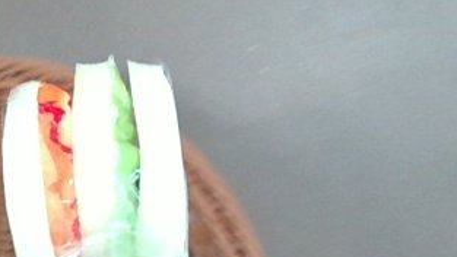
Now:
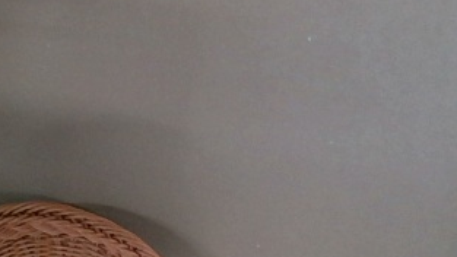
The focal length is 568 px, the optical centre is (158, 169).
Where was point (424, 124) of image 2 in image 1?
out of view
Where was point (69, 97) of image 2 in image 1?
out of view
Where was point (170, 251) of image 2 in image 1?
hidden
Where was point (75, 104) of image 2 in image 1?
out of view
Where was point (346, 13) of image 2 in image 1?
out of view
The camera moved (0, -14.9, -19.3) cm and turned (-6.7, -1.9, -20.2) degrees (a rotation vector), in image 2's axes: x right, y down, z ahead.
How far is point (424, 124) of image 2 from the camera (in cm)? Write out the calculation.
Same point in image 1: out of view, so can't triangulate
Depth ≈ 47.2 cm
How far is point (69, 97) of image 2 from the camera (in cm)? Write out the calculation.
Same point in image 1: out of view, so can't triangulate
Depth ≈ 50.8 cm
